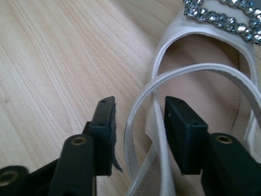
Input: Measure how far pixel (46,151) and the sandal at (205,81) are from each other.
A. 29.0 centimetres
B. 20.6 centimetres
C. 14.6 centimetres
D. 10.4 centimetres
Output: C
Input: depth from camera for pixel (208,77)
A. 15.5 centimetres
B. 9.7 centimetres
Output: A
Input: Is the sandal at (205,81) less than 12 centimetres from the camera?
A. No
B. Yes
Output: A
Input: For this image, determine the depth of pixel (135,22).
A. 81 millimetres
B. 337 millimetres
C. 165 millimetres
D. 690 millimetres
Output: C
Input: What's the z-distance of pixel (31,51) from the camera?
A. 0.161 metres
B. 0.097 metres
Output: A
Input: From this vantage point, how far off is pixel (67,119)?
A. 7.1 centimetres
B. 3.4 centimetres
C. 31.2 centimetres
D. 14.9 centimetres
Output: D
